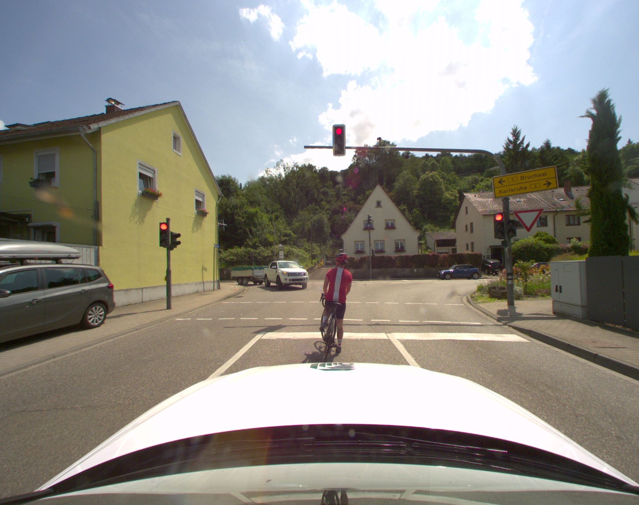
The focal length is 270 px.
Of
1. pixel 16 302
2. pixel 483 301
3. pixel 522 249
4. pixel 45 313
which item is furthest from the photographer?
pixel 522 249

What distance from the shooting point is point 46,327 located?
5.89 meters

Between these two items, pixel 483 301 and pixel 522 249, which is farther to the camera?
pixel 522 249

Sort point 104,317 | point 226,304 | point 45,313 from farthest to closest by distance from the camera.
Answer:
point 226,304, point 104,317, point 45,313

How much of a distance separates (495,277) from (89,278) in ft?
51.1

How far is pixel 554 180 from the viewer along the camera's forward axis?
838 cm

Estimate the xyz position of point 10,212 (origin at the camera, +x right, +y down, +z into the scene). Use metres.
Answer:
(-11.79, -1.49, 10.76)

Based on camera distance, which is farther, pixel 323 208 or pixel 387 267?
pixel 323 208

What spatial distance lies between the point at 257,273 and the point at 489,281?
52.6 feet

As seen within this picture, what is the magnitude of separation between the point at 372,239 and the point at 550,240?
19.2 m

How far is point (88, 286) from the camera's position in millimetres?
6922

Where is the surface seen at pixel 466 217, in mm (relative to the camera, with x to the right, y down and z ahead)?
(21486, -5030, 38710)

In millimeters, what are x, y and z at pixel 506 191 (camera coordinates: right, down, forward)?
(6342, -2024, 8967)

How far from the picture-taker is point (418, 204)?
226 ft

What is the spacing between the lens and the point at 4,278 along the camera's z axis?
531 centimetres

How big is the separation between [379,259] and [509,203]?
2002cm

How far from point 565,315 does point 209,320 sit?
9518 mm

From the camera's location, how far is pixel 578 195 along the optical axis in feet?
24.9

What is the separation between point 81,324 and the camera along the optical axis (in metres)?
6.74

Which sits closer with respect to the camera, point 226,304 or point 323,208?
point 226,304

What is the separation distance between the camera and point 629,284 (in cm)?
501

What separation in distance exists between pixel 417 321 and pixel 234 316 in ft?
17.4

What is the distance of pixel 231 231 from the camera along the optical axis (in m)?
41.8
